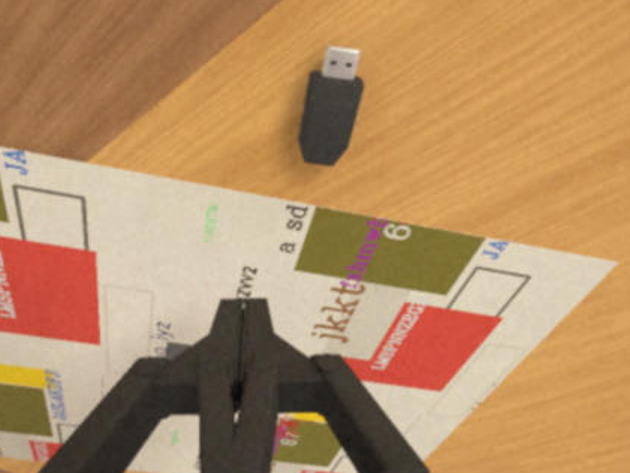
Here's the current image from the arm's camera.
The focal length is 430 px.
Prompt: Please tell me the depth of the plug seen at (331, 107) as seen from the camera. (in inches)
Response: ~4 in

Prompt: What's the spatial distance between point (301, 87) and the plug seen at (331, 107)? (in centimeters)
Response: ~1 cm

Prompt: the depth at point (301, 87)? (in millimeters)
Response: ~107 mm

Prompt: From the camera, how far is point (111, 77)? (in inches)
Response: ~4 in

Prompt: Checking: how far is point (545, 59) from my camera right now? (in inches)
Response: ~4 in

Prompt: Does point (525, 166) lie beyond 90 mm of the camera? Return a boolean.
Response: True

